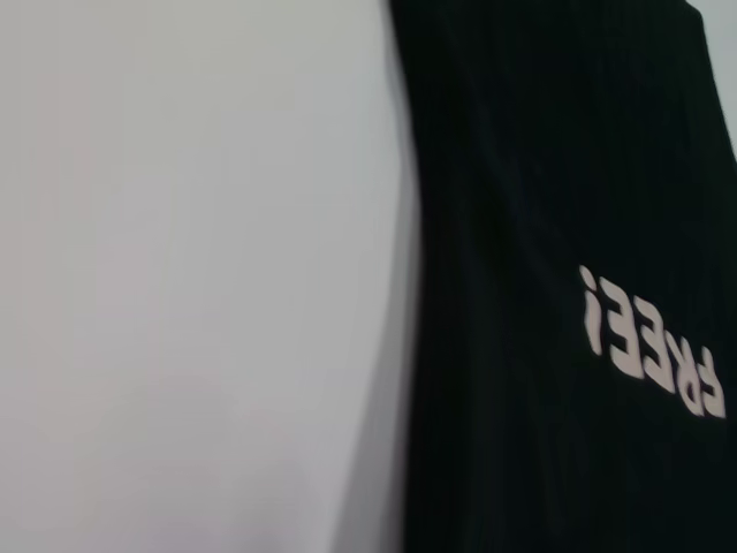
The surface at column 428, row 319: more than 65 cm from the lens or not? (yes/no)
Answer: no
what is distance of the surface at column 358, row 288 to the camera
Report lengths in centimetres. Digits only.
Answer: 25
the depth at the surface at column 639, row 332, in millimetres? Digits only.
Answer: 407
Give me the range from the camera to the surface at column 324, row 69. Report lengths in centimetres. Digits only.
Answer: 28
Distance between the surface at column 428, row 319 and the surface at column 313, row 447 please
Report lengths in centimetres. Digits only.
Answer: 8
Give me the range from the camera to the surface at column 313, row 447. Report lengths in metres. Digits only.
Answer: 0.21
